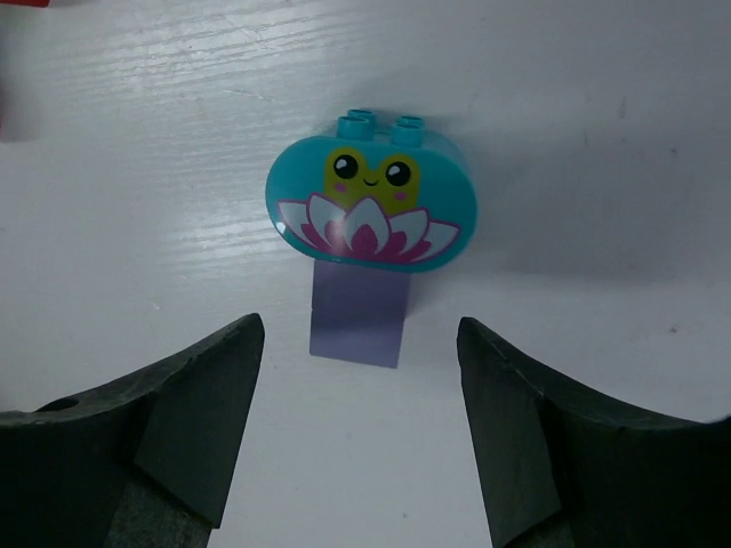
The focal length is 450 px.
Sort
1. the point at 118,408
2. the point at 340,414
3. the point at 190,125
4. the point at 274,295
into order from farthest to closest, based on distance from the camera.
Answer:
the point at 340,414
the point at 274,295
the point at 190,125
the point at 118,408

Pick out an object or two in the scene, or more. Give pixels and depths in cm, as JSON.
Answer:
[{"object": "rounded teal brick", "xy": [363, 194], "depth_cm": 12.9}, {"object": "purple brick", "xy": [359, 325], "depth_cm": 15.1}]

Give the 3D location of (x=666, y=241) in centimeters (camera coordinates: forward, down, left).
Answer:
(15.7, -1.1, -10.3)

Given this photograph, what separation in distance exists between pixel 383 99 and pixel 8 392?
245 millimetres

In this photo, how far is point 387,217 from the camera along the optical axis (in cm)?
13.1

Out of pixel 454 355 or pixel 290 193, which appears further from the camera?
pixel 454 355

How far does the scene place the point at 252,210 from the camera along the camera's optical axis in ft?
0.557

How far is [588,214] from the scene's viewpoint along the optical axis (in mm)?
156

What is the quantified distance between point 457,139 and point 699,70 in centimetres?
7.3

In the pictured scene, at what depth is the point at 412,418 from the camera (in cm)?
20.8

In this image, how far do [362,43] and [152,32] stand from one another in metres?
0.070

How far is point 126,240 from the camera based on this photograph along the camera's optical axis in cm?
18.2

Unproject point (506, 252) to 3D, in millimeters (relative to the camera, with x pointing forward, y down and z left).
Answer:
(166, -7, -49)

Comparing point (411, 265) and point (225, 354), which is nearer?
point (225, 354)

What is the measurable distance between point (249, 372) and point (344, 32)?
0.358ft

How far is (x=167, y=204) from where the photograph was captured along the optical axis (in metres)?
0.173

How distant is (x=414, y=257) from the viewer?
0.136 meters

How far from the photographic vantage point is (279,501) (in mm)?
247
